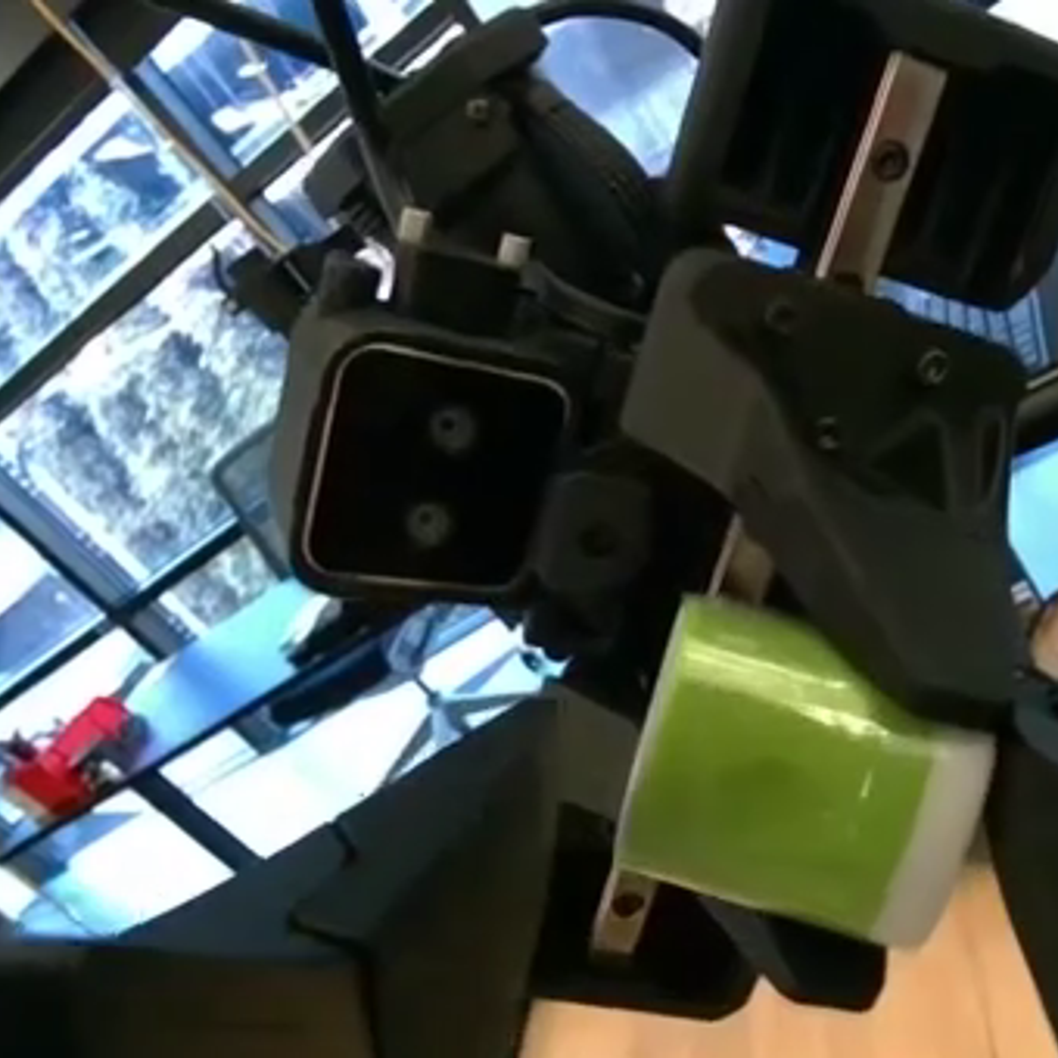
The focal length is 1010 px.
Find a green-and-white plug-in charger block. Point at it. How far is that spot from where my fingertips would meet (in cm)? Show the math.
Where the fingertips would meet: pixel (765, 747), depth: about 11.0 cm
Green-and-white plug-in charger block: pixel (804, 795), depth: about 10.2 cm
Forward = object depth - fingertip depth = 10.2 - 11.0 = -0.8 cm
Right of the fingertips: about 0.3 cm
Down from the fingertips: about 0.4 cm
Distance = sqrt(forward^2 + right^2 + down^2) = sqrt((-0.8)^2 + 0.3^2 + 0.4^2) = 0.9 cm
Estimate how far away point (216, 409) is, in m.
3.569
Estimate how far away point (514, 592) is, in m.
0.189
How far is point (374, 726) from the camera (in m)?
3.678
